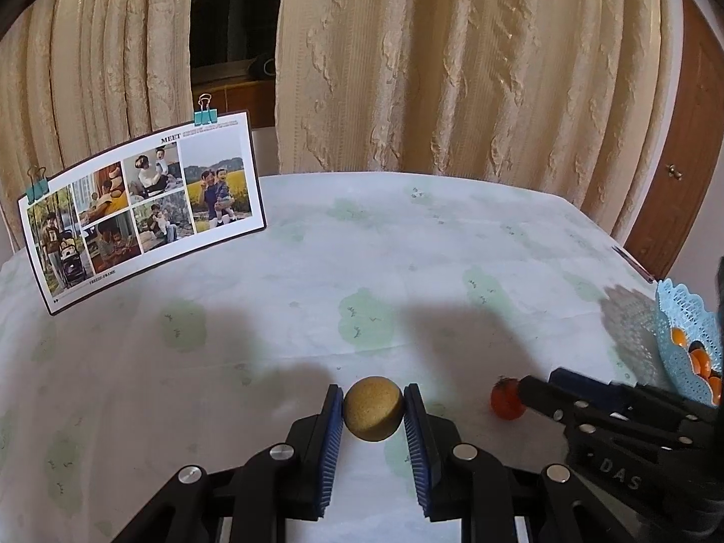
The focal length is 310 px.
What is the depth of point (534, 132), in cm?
66.5
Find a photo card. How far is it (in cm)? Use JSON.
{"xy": [141, 210], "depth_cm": 24.3}
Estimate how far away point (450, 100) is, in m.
0.497
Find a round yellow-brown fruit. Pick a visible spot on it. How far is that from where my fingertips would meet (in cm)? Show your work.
Where the fingertips would meet: at (372, 395), depth ≈ 13.1 cm
Round yellow-brown fruit: at (373, 409), depth ≈ 11.0 cm
Ahead = object depth - fingertip depth = 11.0 - 13.1 = -2.1 cm
Right of the fingertips ≈ 0.0 cm
Down from the fingertips ≈ 0.0 cm
Total distance = √(ahead² + right² + down²) = √((-2.1)² + 0.0² + 0.0²) = 2.1 cm
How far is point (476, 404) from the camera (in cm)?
19.7
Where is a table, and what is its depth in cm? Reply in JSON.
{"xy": [276, 295], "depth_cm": 25.9}
